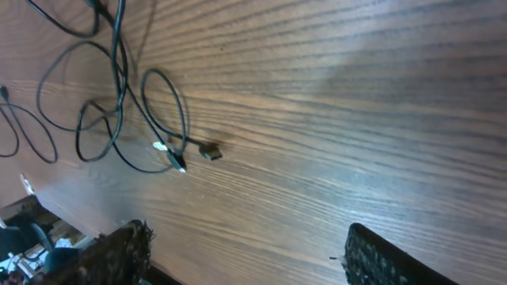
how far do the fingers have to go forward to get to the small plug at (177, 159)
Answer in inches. 7.4 in.
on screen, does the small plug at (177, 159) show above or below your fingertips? Above.
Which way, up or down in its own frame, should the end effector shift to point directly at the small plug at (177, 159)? Down.
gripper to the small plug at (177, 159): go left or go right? Left.
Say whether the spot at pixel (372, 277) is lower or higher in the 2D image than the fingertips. Lower.
